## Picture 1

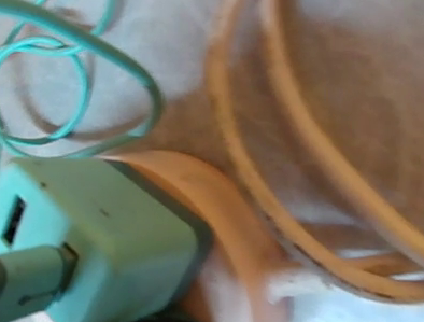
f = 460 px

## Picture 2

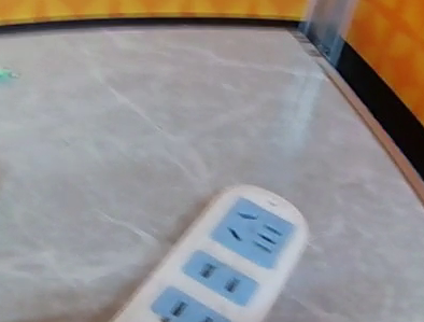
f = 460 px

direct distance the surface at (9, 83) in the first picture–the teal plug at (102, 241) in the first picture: 17.0 cm
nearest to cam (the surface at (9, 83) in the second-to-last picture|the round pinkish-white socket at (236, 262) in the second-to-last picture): the round pinkish-white socket at (236, 262) in the second-to-last picture
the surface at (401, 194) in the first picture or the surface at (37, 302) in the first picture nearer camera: the surface at (37, 302) in the first picture
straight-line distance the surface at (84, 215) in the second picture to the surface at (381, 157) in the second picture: 21.8 cm
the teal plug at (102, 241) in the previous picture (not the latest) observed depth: 8.6 cm
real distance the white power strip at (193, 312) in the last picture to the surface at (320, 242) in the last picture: 10.6 cm
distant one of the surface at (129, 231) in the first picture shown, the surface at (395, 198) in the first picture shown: the surface at (395, 198) in the first picture shown
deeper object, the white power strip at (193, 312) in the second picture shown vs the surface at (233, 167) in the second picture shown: the surface at (233, 167) in the second picture shown
